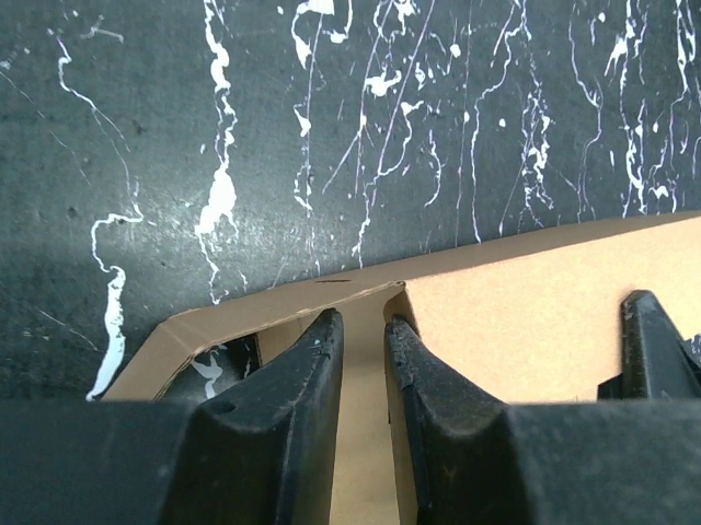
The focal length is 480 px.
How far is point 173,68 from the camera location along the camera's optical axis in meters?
0.19

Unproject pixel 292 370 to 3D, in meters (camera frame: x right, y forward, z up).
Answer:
(-0.012, 0.096, -0.022)

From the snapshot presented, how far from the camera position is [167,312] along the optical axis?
0.625 ft

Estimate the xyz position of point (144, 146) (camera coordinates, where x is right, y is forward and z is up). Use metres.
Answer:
(-0.080, 0.187, 0.045)

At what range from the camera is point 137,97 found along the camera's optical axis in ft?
0.61

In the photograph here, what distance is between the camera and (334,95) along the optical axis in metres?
0.22

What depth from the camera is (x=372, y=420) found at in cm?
22.1

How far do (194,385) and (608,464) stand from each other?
187 millimetres

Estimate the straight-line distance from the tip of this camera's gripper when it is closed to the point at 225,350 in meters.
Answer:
0.08

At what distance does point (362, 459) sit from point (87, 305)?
0.442 ft

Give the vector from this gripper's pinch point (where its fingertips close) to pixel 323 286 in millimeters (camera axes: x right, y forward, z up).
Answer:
(-14, 35, 10)

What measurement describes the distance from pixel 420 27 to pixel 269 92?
93mm

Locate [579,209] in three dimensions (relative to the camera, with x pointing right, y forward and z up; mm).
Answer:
(149, 301, 34)

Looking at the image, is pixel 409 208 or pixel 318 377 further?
pixel 409 208

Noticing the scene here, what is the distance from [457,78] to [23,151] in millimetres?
203

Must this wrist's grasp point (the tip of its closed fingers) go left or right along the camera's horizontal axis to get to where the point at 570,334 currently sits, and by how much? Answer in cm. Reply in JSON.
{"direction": "right", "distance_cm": 7.1}

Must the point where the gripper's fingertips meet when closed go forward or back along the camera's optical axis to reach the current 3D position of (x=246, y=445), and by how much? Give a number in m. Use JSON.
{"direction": "back", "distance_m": 0.105}

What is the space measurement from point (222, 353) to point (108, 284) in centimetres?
5.2

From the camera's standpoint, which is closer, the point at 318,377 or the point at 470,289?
the point at 318,377

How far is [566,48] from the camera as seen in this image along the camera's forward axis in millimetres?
297

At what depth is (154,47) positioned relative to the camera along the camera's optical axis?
0.19 m

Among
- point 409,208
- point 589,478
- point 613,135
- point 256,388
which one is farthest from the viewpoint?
point 613,135

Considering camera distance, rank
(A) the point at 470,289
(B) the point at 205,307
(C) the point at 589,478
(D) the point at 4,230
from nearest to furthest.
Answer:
(C) the point at 589,478 < (A) the point at 470,289 < (D) the point at 4,230 < (B) the point at 205,307

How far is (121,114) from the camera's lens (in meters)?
0.18

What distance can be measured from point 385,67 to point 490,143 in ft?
0.25

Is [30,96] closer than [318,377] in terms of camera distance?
No

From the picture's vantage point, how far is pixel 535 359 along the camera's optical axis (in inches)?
5.93
